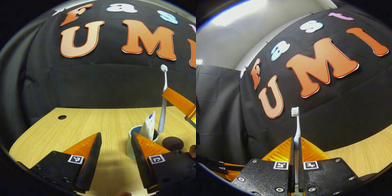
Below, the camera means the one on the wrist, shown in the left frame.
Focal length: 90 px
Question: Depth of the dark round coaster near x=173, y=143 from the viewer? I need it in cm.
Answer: 18.2 cm.

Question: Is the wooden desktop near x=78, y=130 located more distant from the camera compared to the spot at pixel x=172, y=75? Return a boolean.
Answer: False

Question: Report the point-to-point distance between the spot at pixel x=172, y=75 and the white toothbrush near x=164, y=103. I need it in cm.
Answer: 43.3 cm.

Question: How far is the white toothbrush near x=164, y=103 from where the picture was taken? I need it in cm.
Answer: 18.1 cm.

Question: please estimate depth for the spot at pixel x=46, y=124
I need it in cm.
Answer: 38.8 cm.

